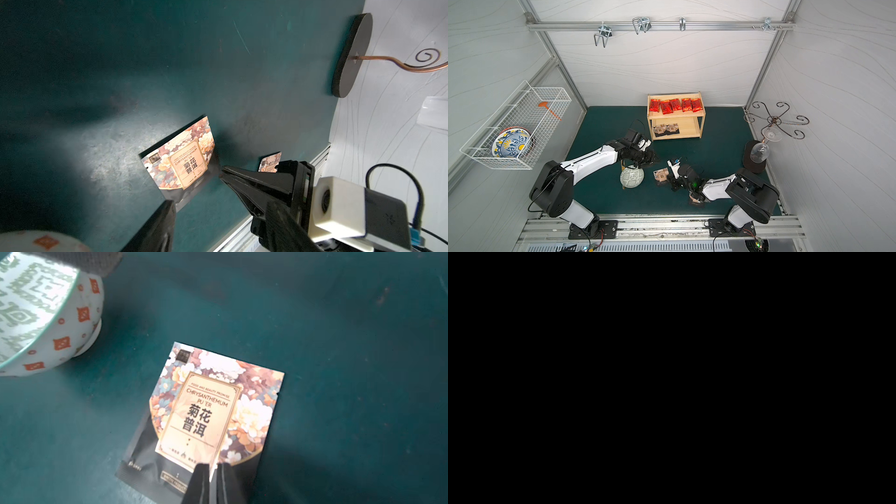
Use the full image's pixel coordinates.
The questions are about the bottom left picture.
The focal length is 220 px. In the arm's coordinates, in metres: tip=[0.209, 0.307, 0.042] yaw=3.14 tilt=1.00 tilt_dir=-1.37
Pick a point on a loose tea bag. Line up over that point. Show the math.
Loose tea bag: pixel (218, 413)
Spot straight below the gripper: (224, 478)
Gap right in the image ≈ -0.002 m
Gap up in the image ≈ 0.034 m
Image right, in the arm's axes = (cos(yaw), sin(yaw)) = (cos(3.14), sin(3.14)) = (-1.000, 0.002)
Image up, in the arm's axes = (-sin(yaw), cos(yaw)) = (-0.002, -1.000)
Move = gap right × image right + gap up × image up = -0.002 × (-1.000, 0.002) + 0.034 × (-0.002, -1.000) = (0.002, -0.034) m
Goal = tip + move = (0.209, 0.307) + (0.002, -0.034) = (0.211, 0.273) m
Distance to move = √(0.002² + (-0.034)²) = 0.034 m
Lined up to begin with (within 0.02 m)? 0.034 ≥ 0.02, so no
